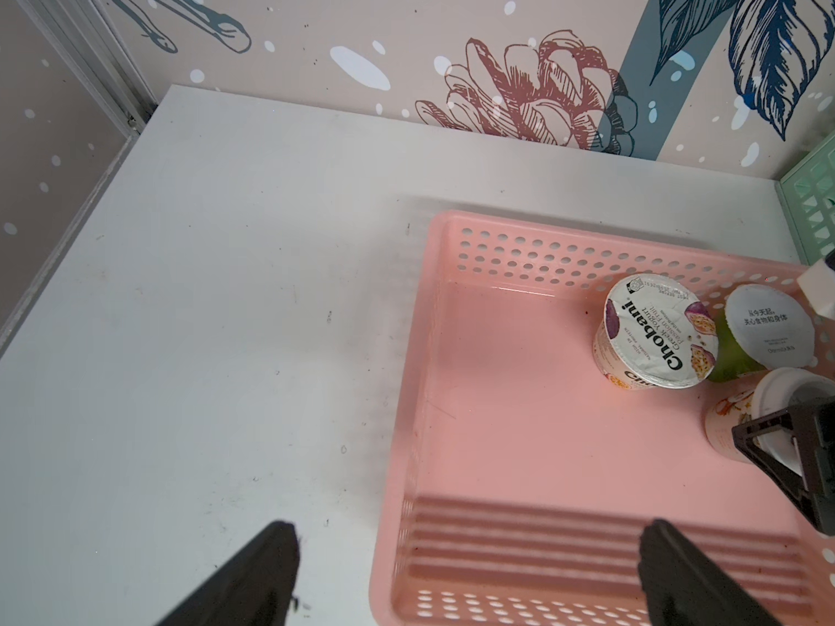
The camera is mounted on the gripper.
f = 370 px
Left or right: which direction should I push the Chobani yogurt at pixel (654,339) to widen its gap from the photo's centre line? right
To tow the Chobani yogurt at pixel (654,339) toward the nearer side edge of the picture, do you pull it left? no
